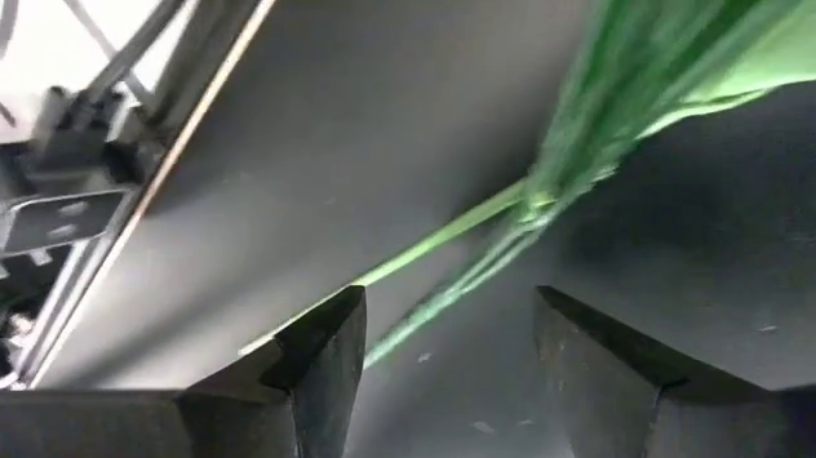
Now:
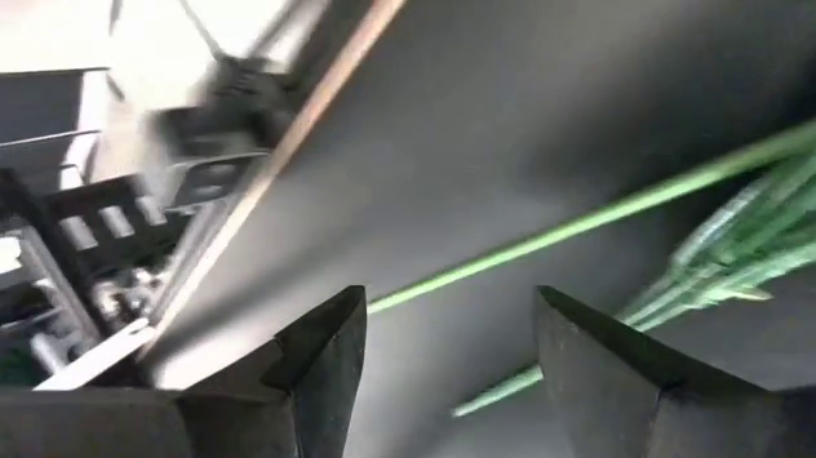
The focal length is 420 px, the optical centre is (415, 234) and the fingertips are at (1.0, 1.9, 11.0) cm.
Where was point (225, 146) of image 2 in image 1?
[81, 183]
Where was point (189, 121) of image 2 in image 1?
[22, 158]
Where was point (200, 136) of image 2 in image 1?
[42, 173]
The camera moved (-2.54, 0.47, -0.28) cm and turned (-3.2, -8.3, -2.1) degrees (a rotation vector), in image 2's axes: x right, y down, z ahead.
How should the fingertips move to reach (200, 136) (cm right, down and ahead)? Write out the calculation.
In image 1: (42, 173)
Lens distortion: small
With the camera's turn undone = (42, 173) rotated by (3.2, 8.3, 2.1) degrees = (139, 145)
Disparity in x = 139 − 200 = -61 px
Pixels from centre = 139 − 415 = -276 px
Depth = (focal length × move right − pixels from centre × move ahead) ÷ disparity = (420 × (-2.54) − (-276) × (-0.28)) ÷ (-61) = (-1066.8 − 77.28) ÷ (-61) = -1144.08 ÷ (-61) = 18.8 cm
Right of the camera ≈ -9.7 cm
Down from the camera ≈ -4.5 cm
From the fingertips = (right, down, depth) − fingertips = (-9.7, -4.5, 18.8) − (1.0, 1.9, 11.0) = (-10.7, -6.4, 7.8) cm
Is that point where the fingertips would close? no
